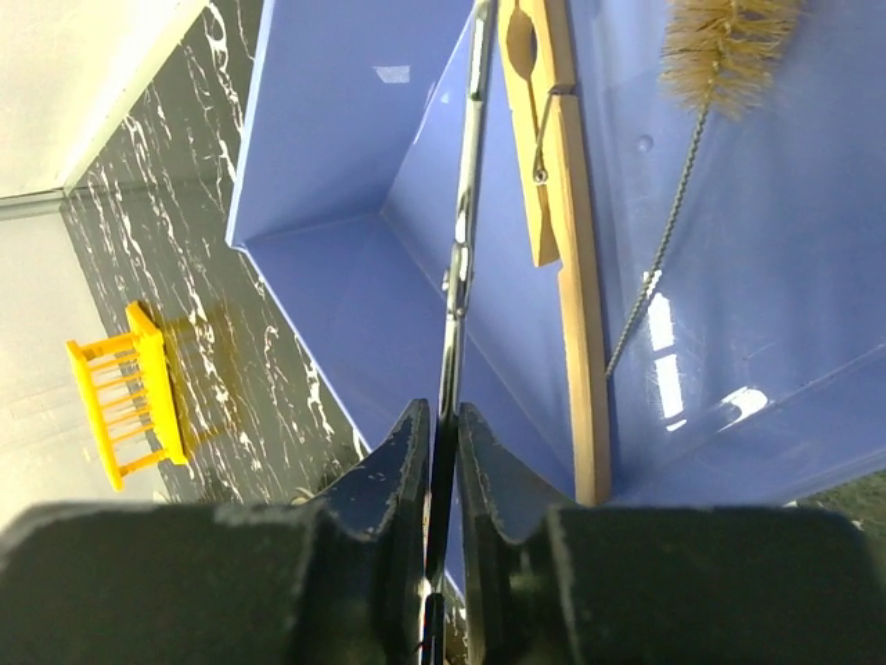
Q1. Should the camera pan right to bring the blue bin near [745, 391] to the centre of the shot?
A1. Yes

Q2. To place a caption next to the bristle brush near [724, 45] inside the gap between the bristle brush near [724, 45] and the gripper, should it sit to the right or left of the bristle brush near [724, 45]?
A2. Left

